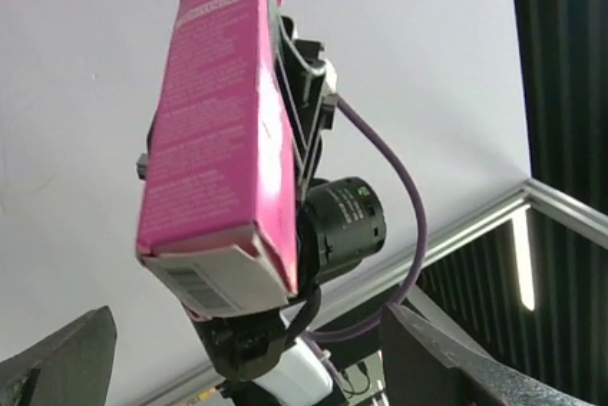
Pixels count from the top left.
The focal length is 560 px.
* **the pink toothpaste box at [217, 240] fingertip range:** 0.032 m
